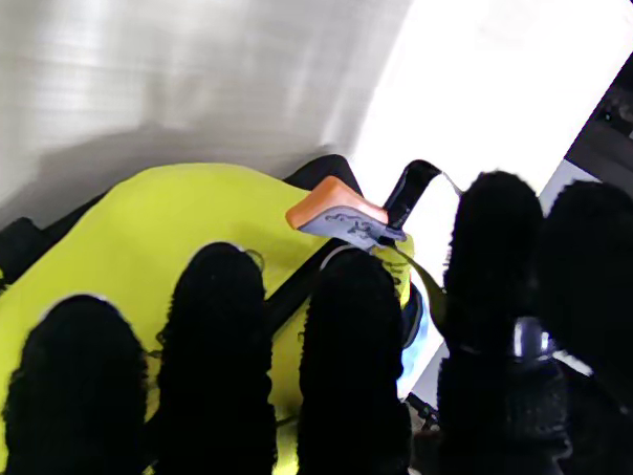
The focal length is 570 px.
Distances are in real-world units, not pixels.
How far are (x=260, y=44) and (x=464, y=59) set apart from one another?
0.159m

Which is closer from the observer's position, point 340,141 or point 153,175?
point 153,175

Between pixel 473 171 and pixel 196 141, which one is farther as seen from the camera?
pixel 473 171

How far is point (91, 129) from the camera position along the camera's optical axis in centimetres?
15.8

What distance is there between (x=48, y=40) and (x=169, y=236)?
0.052 m

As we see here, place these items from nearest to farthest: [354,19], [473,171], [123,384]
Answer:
[123,384]
[354,19]
[473,171]

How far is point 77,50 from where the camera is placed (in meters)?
0.142

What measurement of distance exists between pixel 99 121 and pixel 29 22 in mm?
31

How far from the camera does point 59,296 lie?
0.143 m

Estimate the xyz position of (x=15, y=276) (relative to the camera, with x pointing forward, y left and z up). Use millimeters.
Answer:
(145, 71, -10)

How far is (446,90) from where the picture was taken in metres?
0.311

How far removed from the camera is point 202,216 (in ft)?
0.530

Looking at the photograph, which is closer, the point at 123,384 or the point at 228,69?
the point at 123,384

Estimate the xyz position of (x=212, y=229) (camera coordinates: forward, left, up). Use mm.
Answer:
(161, 28, 2)

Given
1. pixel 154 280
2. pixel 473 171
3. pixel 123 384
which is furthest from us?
pixel 473 171

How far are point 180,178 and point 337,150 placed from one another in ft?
0.364

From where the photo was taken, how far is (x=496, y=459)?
0.322 feet

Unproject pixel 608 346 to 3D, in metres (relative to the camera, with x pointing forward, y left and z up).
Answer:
(0.070, -0.038, -0.014)

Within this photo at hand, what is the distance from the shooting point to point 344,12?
20.7 centimetres

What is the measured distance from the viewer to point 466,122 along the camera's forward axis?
14.26 inches

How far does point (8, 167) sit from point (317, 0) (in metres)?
0.107

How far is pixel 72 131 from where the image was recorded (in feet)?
0.507

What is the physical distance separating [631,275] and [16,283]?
13.3 cm
